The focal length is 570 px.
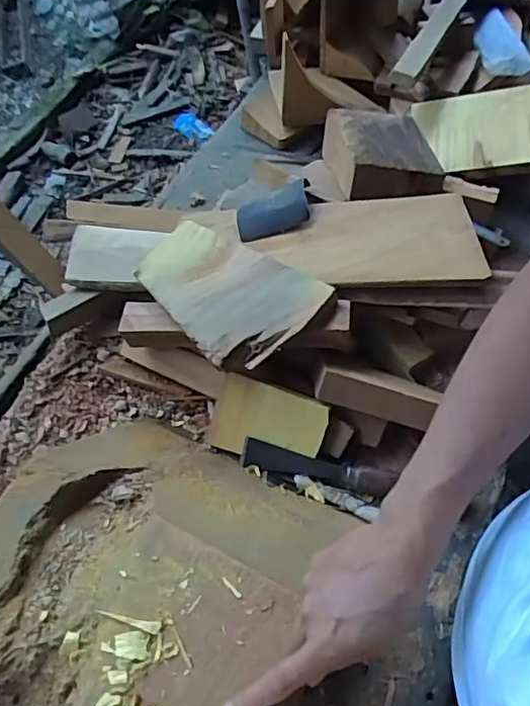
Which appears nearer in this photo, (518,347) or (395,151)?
(518,347)

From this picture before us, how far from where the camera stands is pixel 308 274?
0.696m

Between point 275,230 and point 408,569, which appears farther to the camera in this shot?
point 275,230

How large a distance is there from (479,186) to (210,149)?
49.6 cm

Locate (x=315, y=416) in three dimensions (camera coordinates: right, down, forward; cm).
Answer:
(5.9, 7.4, 66.7)

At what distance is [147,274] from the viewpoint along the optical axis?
719mm

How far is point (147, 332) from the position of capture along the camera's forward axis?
716 mm

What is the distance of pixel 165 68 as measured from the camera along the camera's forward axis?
208.6 centimetres

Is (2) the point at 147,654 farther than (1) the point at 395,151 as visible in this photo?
No

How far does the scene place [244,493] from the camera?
62.8cm

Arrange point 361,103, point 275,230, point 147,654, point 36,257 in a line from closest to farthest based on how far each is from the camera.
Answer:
point 147,654 → point 275,230 → point 361,103 → point 36,257

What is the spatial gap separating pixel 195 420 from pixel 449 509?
0.420 metres

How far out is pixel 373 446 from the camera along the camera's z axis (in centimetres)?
69.1

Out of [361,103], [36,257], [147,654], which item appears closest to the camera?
[147,654]

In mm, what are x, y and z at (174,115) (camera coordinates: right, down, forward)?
(-320, -837, 2011)

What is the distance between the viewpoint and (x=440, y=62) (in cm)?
107.3

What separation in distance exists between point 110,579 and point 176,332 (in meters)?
0.308

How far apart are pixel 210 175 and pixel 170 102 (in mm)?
1160

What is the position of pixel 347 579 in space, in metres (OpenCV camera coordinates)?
(0.057, 0.157, 0.396)

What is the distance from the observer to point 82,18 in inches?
85.90

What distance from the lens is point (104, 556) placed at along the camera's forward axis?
509 mm

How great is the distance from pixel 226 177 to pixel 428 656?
0.805 meters

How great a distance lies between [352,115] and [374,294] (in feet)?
0.965
